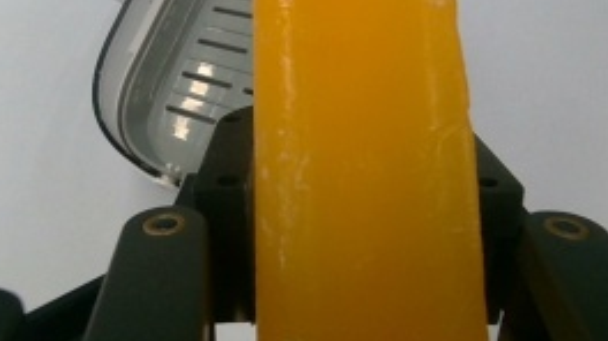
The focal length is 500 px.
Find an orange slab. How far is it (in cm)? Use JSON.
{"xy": [362, 173], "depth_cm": 7.4}
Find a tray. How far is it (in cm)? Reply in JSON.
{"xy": [185, 81], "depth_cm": 20.9}
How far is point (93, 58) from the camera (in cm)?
25.0
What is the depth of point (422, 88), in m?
0.076
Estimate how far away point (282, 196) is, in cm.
7.3
